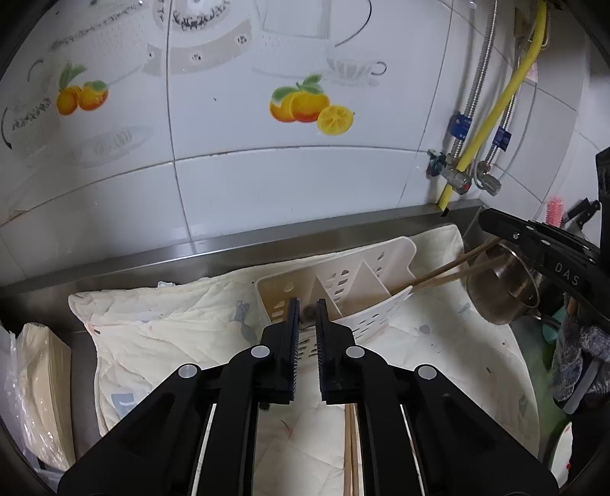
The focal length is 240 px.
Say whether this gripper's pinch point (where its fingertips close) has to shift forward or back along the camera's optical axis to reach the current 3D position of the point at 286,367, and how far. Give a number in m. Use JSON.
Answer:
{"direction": "back", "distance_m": 0.057}

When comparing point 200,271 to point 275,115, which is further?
point 200,271

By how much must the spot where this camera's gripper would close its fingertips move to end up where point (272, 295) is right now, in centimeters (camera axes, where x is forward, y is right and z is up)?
(9.5, -3.4, -1.3)

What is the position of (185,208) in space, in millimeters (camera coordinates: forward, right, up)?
(242, -139, 43)

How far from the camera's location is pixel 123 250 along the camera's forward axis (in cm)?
23.4

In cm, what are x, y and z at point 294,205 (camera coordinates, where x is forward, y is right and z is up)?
(30.3, -1.7, 5.3)

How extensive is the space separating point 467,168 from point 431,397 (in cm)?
47.6

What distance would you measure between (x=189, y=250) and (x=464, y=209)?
55.3 centimetres

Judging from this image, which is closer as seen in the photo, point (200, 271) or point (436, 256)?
point (200, 271)

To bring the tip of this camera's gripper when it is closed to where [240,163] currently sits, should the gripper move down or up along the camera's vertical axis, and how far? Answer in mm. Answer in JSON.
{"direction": "up", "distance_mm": 124}

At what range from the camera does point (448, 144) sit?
322 millimetres

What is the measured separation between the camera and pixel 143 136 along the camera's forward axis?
166 mm

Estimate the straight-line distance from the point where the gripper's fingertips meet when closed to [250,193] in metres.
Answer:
0.178

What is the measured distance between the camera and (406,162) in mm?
322

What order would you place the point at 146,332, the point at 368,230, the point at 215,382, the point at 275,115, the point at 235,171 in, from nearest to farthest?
the point at 215,382 → the point at 275,115 → the point at 235,171 → the point at 146,332 → the point at 368,230

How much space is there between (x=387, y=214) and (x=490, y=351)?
33.4 cm

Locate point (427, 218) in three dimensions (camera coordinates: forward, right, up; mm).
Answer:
(407, 230, 54)

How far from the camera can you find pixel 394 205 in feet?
1.252

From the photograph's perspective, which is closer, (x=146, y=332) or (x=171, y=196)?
(x=171, y=196)

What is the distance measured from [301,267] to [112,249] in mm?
244

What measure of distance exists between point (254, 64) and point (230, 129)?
7.0cm

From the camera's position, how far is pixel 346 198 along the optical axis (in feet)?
1.078

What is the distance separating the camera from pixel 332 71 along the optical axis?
0.193 metres

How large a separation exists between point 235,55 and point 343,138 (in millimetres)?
158

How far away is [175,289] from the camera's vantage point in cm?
25.0

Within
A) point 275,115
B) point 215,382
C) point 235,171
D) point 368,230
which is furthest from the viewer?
point 368,230

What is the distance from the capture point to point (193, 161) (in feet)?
0.685
